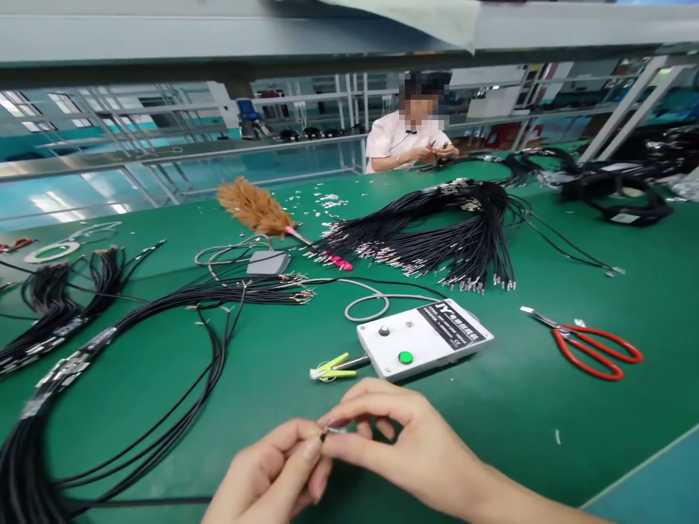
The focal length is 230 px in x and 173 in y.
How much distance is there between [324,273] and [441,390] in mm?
327

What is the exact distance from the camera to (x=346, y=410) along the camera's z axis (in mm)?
187

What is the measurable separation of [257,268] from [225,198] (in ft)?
1.598

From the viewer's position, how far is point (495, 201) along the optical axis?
0.581m

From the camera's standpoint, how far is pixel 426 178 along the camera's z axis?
1.047m

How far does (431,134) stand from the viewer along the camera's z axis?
118.5 cm

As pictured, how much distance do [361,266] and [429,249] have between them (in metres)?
0.169

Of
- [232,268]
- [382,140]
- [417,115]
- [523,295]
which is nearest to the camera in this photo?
[523,295]

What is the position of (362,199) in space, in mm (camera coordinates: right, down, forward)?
(47, -305, 842)

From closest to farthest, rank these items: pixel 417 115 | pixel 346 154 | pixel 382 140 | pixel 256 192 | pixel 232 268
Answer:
pixel 232 268
pixel 256 192
pixel 417 115
pixel 382 140
pixel 346 154

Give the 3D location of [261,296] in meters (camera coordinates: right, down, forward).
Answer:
(-0.171, 0.087, 0.443)

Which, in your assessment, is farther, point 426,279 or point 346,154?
point 346,154

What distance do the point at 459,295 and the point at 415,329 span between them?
0.168 meters

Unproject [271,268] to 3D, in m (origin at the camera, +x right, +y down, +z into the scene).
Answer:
(-0.171, 0.020, 0.504)

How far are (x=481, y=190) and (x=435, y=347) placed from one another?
588mm

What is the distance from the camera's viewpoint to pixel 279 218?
2.114ft

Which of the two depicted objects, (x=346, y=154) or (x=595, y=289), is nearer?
(x=595, y=289)

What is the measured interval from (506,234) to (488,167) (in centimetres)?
86.2

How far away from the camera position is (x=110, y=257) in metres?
0.624

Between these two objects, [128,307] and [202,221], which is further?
[202,221]

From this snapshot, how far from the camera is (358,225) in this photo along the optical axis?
60.6cm

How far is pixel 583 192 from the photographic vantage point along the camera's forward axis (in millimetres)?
671

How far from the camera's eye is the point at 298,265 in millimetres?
521
